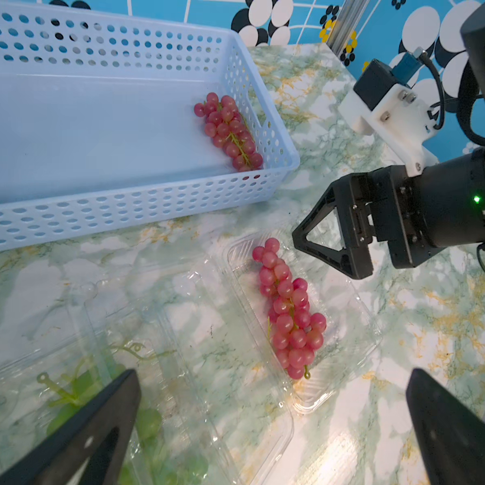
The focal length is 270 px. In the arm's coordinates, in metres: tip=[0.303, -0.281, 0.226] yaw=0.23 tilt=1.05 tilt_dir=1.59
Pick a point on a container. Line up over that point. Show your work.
Container: at (354, 336)
Going straight down, the gripper lands at: (193, 398)
Gap right in the picture ≈ 0.194 m
Gap up in the picture ≈ 0.066 m
Picture right, in the arm's axes = (cos(yaw), sin(yaw)) = (cos(0.23), sin(0.23)) = (0.974, 0.228)
Picture up, in the arm's axes = (-sin(yaw), cos(yaw)) = (-0.228, 0.974)
Move = gap right · picture right + gap up · picture up = 0.194 · (0.974, 0.228) + 0.066 · (-0.228, 0.974) = (0.174, 0.109) m
Target = tip + move = (0.303, -0.281) + (0.174, 0.109) = (0.477, -0.172) m
Length of the move = √(0.174² + 0.109²) = 0.205 m
Lined up to begin with (within 0.02 m)? 0.205 ≥ 0.02, so no
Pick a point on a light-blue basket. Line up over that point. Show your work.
Light-blue basket: at (69, 148)
Going straight down, the gripper lands at: (193, 398)
Gap right in the picture ≈ -0.184 m
Gap up in the picture ≈ 0.248 m
Picture right, in the arm's axes = (cos(yaw), sin(yaw)) = (cos(0.23), sin(0.23)) = (0.974, 0.228)
Picture up, in the arm's axes = (-sin(yaw), cos(yaw)) = (-0.228, 0.974)
Move = gap right · picture right + gap up · picture up = -0.184 · (0.974, 0.228) + 0.248 · (-0.228, 0.974) = (-0.236, 0.200) m
Target = tip + move = (0.303, -0.281) + (-0.236, 0.200) = (0.067, -0.081) m
Length of the move = √((-0.236)² + 0.200²) = 0.309 m
Lined up to begin with (within 0.02 m)? 0.309 ≥ 0.02, so no
